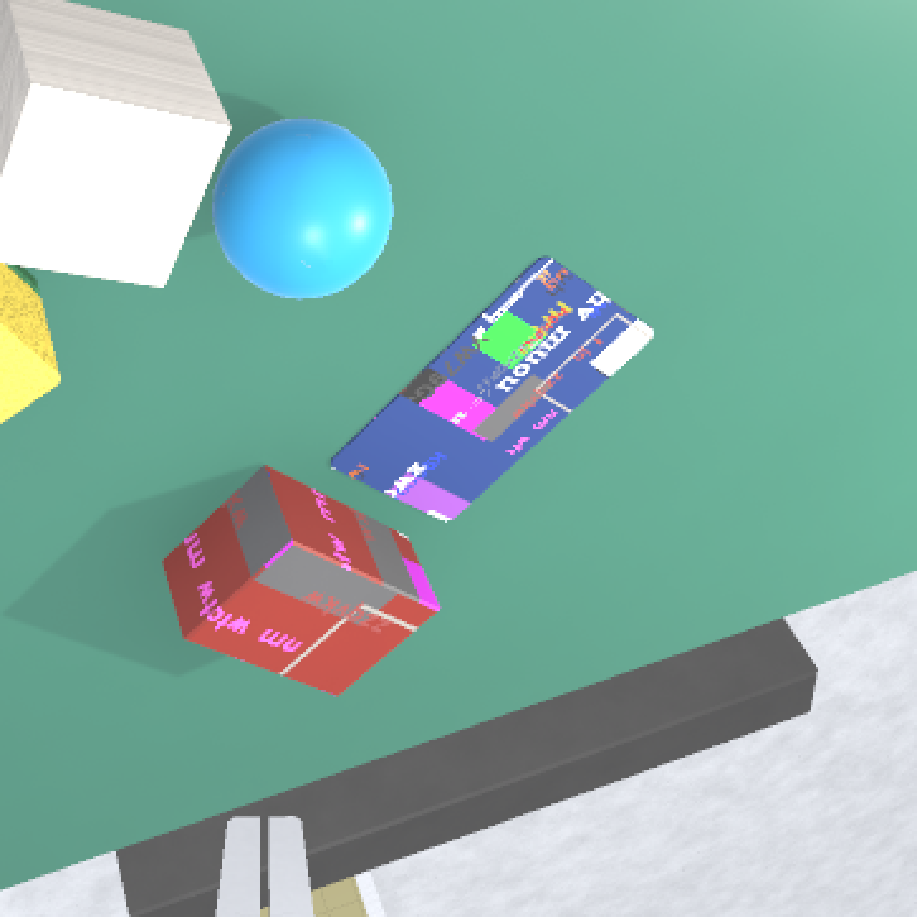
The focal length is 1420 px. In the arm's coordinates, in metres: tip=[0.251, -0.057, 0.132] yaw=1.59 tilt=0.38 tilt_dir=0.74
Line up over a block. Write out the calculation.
Block: pixel (87, 140)
Where the gripper would land: (72, 181)
Error right in the picture ≈ 0.004 m
Error up in the picture ≈ 0.009 m
Picture right, in the arm's axes = (cos(yaw), sin(yaw)) = (cos(1.59), sin(1.59)) = (-0.019, 1.000)
Picture up, in the arm's axes = (-sin(yaw), cos(yaw)) = (-1.000, -0.019)
Move = error right * picture right + error up * picture up = 0.004 * (-0.019, 1.000) + 0.009 * (-1.000, -0.019) = (-0.009, 0.004) m
New position = tip + move = (0.251, -0.057) + (-0.009, 0.004) = (0.242, -0.053) m
Length of the move = sqrt((-0.009)^2 + 0.004^2) = 0.010 m
Lined up to begin with (within 0.02 m)? 0.010 < 0.02, so yes
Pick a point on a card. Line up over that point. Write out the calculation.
Card: pixel (493, 392)
Where the gripper would land: (72, 181)
Error right in the picture ≈ 0.115 m
Error up in the picture ≈ -0.119 m
Picture right, in the arm's axes = (cos(yaw), sin(yaw)) = (cos(1.59), sin(1.59)) = (-0.019, 1.000)
Picture up, in the arm's axes = (-sin(yaw), cos(yaw)) = (-1.000, -0.019)
Move = error right * picture right + error up * picture up = 0.115 * (-0.019, 1.000) + (-0.119) * (-1.000, -0.019) = (0.117, 0.117) m
New position = tip + move = (0.251, -0.057) + (0.117, 0.117) = (0.368, 0.060) m
Length of the move = sqrt(0.117^2 + 0.117^2) = 0.165 m
Lined up to begin with (within 0.02 m)? 0.165 >= 0.02, so no
